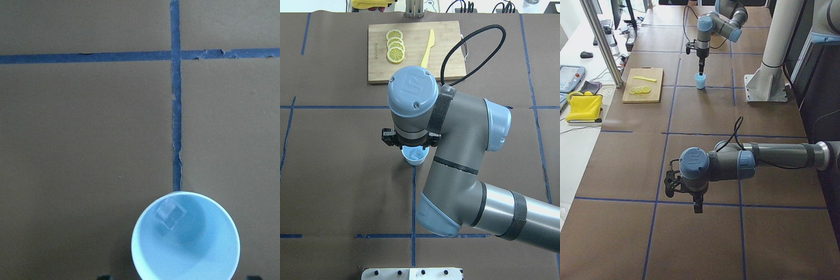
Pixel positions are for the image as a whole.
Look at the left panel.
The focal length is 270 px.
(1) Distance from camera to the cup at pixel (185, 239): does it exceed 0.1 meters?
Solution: Yes
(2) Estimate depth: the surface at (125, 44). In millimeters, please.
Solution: 287 millimeters
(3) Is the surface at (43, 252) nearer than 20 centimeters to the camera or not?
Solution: No
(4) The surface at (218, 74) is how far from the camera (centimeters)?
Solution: 28 centimeters
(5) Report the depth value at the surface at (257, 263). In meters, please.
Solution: 0.26 meters
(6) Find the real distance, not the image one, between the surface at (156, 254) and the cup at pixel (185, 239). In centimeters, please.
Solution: 4 centimeters
